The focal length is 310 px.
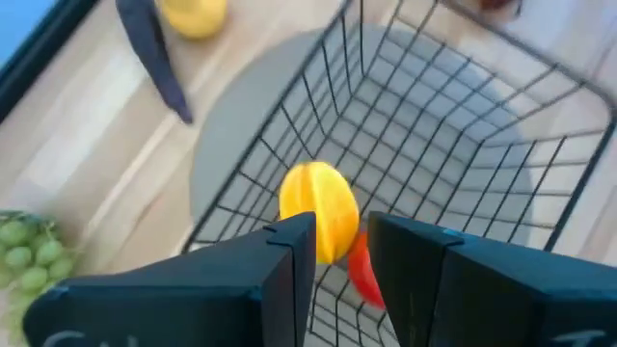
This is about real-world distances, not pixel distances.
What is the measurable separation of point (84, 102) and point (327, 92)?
0.915 ft

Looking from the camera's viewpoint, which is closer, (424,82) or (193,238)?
(193,238)

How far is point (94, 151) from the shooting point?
34.8 centimetres

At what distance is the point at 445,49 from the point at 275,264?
1.329 ft

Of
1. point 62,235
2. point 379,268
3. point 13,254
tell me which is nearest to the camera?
point 379,268

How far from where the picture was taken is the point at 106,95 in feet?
1.17

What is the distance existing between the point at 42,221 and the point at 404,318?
1.185 feet

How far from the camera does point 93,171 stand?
1.133 feet

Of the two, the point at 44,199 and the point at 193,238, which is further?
the point at 44,199

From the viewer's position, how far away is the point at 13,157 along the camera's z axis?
0.34 metres

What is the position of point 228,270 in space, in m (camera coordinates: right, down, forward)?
(-0.013, 0.015, 0.049)

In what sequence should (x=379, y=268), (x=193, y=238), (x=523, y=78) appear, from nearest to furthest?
(x=379, y=268) < (x=193, y=238) < (x=523, y=78)

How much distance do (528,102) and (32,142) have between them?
57.8 centimetres

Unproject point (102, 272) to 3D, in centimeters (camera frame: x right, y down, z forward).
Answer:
(-22.4, 10.3, 33.2)

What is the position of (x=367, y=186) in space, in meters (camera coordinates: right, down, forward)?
(0.064, 0.011, 0.354)

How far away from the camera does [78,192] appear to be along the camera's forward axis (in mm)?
342

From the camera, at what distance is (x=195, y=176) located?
348 mm

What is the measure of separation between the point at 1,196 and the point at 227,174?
24.5cm

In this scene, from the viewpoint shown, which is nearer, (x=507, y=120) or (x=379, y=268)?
(x=379, y=268)

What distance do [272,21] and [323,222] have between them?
0.827 ft

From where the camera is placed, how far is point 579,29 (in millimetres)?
386

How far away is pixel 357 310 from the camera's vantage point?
0.34m

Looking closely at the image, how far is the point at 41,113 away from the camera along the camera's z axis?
13.78 inches
